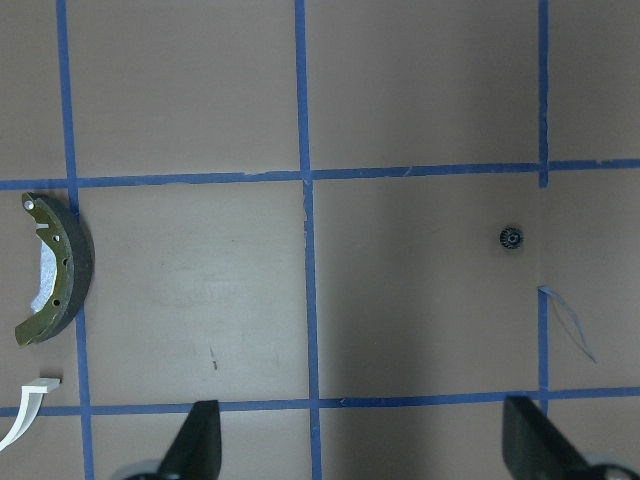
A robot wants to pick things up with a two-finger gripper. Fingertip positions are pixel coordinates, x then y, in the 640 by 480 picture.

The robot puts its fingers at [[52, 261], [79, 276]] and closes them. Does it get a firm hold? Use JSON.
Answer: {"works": false, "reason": "too_narrow"}

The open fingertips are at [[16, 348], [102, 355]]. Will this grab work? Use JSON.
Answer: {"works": false, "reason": "slips"}

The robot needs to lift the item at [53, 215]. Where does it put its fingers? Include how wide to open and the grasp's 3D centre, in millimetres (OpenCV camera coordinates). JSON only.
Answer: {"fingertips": [[33, 269], [99, 275]], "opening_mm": 68, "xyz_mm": [-262, 31, 474]}

